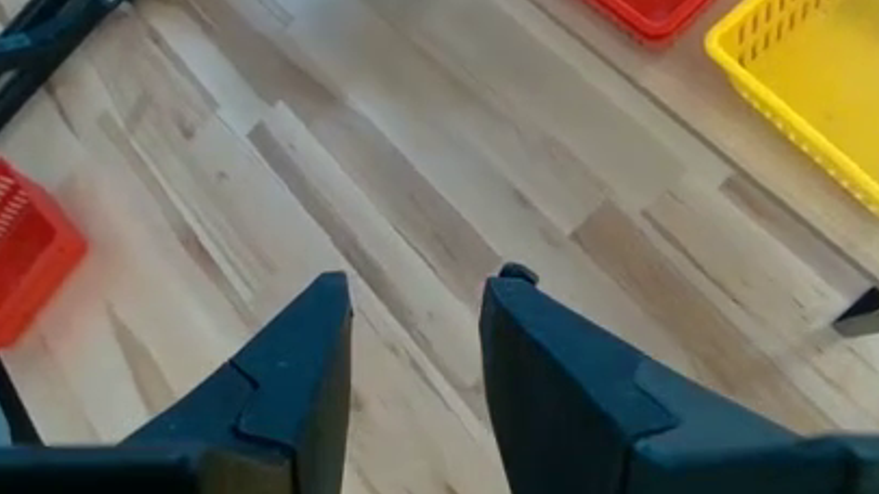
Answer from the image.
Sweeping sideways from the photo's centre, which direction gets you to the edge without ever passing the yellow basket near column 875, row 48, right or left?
left
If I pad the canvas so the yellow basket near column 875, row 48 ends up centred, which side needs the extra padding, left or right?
right
